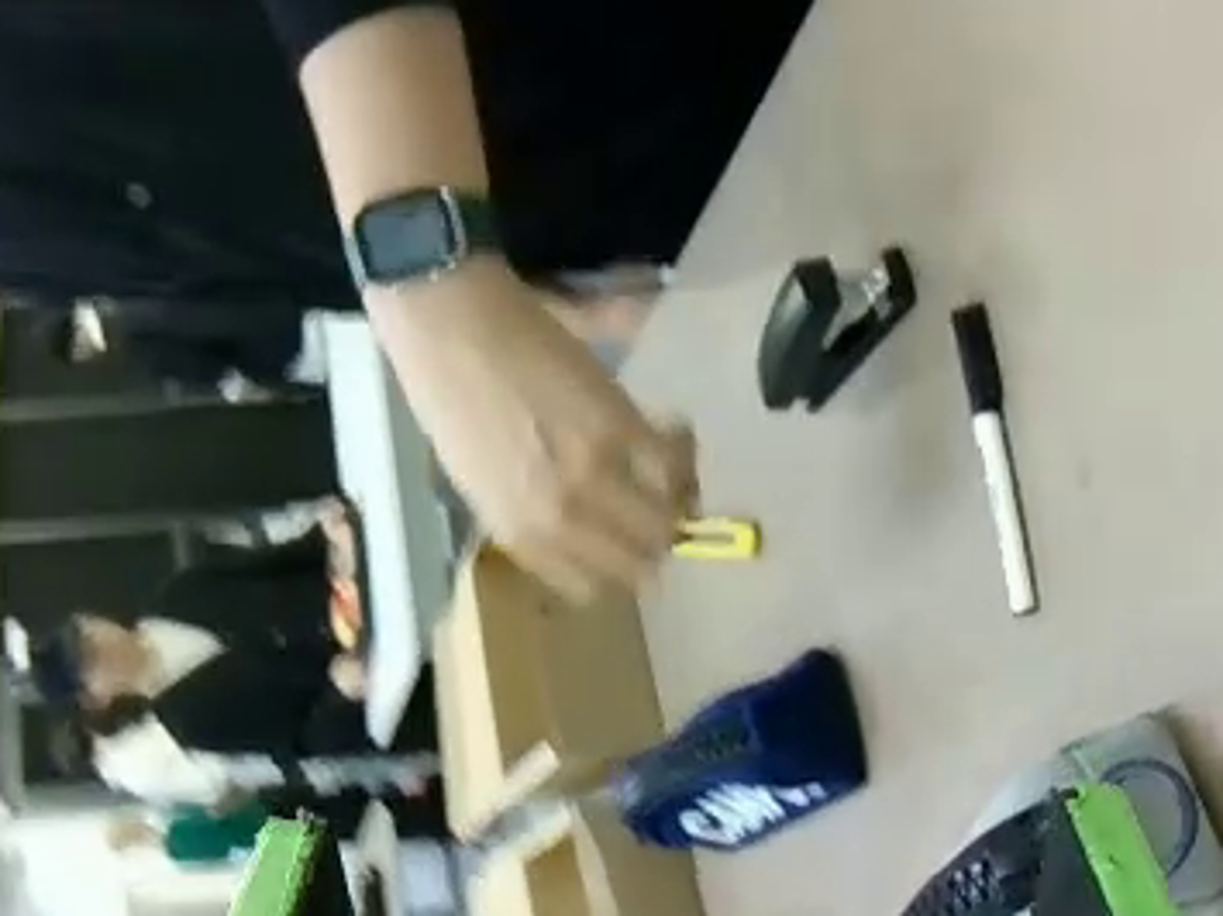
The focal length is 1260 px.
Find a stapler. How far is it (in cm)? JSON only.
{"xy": [835, 318], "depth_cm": 59.9}
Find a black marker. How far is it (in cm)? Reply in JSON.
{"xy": [973, 332], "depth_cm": 53.4}
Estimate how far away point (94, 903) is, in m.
5.470
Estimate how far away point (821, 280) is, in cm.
58.7
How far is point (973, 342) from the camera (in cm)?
53.4
